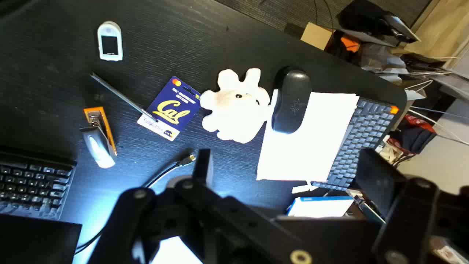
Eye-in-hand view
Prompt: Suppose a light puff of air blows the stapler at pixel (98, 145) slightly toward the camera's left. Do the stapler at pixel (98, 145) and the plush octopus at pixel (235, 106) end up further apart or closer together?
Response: further apart

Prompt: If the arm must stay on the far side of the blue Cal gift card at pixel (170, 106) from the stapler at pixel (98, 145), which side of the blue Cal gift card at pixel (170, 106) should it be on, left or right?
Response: right

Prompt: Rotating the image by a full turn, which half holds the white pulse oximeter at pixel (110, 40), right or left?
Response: left

